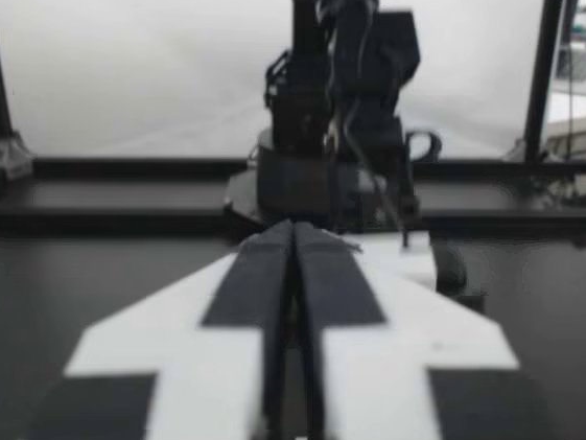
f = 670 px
**Along the camera's viewing axis, how much farther is the spot at (562, 83) than the spot at (133, 268)? In inches, please.**
19.8 inches.

**Can you tell me whether the spot at (505, 191) or the spot at (223, 105) is closer to the camera?**
The spot at (505, 191).

**Is the spot at (30, 56) located more distant from the camera compared to the spot at (3, 270)? True or false?**
True.

**the depth at the spot at (570, 116)? In inches, please.**
39.8 inches.

**How much distance lies between the spot at (133, 268) and the spot at (30, 56), point to point? In inches, please.**
16.2 inches.

